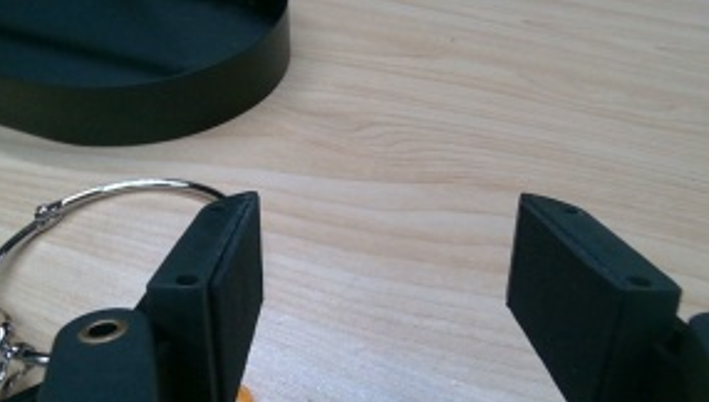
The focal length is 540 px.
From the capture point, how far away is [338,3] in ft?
1.098

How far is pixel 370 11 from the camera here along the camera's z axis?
1.081 ft

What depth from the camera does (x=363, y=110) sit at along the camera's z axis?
10.07 inches

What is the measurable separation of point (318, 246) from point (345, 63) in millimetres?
127

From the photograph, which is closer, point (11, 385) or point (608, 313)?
point (608, 313)

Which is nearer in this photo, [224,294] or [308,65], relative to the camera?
[224,294]

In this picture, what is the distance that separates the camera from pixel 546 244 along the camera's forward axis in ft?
0.307

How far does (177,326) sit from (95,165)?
16.8cm

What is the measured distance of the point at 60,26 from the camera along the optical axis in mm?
296

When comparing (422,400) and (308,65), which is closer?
(422,400)

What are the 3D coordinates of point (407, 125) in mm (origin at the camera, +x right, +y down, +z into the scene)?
(24, -35, 249)

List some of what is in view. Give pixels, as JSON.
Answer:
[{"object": "ring", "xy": [85, 209]}]

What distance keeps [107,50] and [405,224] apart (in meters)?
0.189

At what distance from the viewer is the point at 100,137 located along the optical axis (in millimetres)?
223

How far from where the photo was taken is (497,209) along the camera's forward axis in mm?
213

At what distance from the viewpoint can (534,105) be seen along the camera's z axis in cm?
26.6

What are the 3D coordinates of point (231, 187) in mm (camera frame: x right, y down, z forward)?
(-49, -5, 213)
